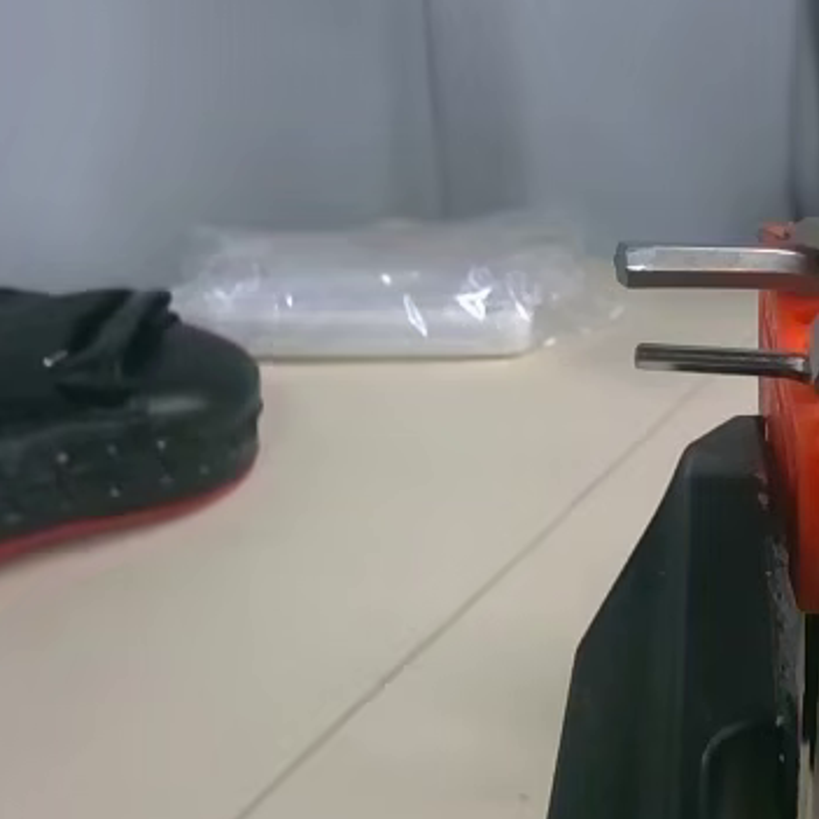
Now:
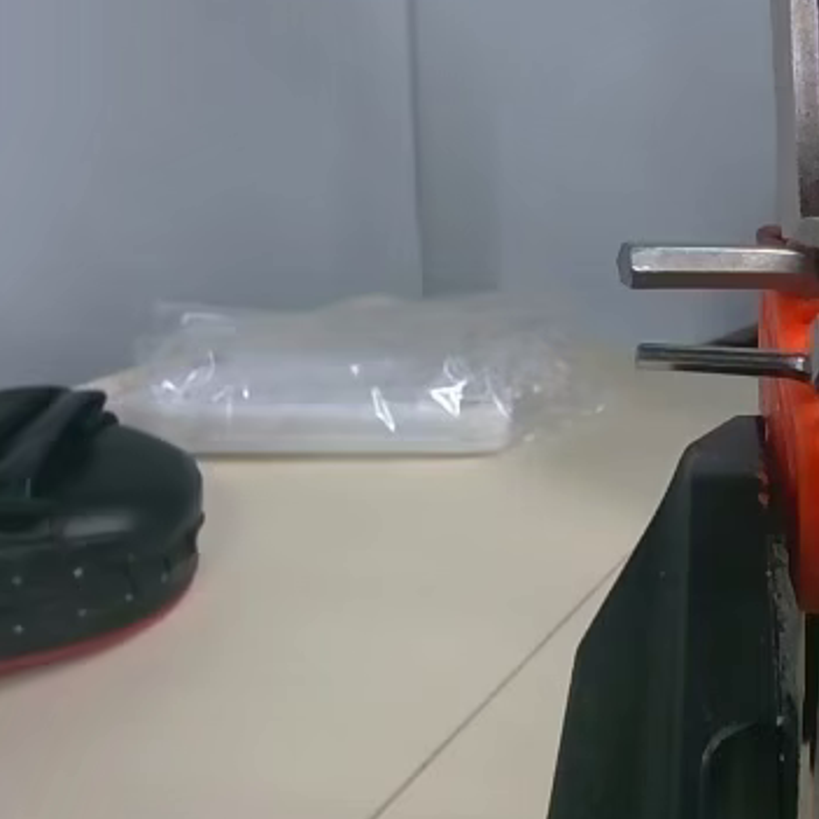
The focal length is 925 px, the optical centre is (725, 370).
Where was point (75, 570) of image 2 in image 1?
[159, 442]
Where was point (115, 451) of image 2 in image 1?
[183, 344]
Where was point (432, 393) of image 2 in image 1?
[459, 299]
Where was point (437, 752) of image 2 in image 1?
[478, 594]
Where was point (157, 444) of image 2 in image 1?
[218, 339]
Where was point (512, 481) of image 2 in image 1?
[535, 379]
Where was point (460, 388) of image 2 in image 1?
[485, 295]
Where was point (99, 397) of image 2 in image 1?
[165, 297]
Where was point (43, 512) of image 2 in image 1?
[130, 390]
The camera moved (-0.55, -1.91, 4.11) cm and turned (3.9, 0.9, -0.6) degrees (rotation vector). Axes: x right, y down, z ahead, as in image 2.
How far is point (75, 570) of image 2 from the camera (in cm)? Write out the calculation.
Same point in image 1: (159, 442)
Lens distortion: too large to triangulate
Depth by eye ≈ 32.2 cm
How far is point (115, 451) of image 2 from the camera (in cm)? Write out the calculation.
Same point in image 1: (183, 344)
Lens distortion: too large to triangulate
Depth by eye ≈ 37.1 cm
